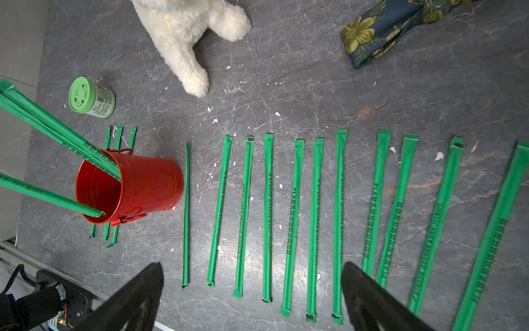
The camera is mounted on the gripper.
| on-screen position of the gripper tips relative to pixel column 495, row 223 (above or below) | Below. |
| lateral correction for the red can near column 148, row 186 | Left. |
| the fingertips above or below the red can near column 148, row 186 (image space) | Below. |
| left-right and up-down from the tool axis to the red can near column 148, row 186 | 15.7 cm to the left; 5.8 cm down. |
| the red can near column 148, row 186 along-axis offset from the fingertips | 16.7 cm. |
